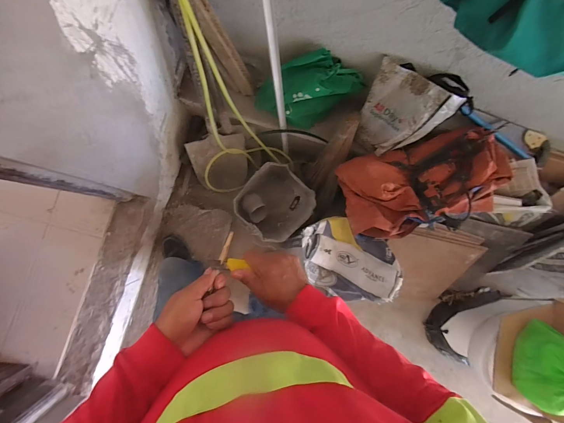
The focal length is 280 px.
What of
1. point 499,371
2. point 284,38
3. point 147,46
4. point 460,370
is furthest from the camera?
point 460,370

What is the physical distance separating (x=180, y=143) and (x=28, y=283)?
31.18 inches

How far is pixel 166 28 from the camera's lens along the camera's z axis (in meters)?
0.95

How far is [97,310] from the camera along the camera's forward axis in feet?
3.52

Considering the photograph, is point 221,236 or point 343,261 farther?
point 221,236

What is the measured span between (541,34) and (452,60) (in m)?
0.53

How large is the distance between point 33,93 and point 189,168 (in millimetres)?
832

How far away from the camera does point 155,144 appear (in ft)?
3.44

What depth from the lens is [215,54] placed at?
976mm

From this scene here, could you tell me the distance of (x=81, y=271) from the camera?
105.1cm

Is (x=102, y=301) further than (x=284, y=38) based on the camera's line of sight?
Yes

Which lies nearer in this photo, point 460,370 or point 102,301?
point 102,301

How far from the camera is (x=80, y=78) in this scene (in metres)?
0.60

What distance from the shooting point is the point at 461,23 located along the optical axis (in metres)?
0.46

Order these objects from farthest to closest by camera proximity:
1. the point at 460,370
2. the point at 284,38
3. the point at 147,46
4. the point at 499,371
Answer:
the point at 460,370
the point at 499,371
the point at 284,38
the point at 147,46

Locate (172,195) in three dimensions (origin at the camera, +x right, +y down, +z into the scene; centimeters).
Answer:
(-51.1, -7.6, 131.2)

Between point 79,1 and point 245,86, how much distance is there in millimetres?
616

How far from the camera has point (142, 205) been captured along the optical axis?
1.11 metres

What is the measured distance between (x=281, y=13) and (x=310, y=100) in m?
0.29

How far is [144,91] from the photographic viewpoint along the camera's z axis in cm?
88.1

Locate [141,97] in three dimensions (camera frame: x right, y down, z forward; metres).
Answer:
(-0.437, -0.354, 0.873)

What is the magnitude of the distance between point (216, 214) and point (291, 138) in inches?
20.47

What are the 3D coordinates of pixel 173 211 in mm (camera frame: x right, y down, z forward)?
(-500, -1, 1298)
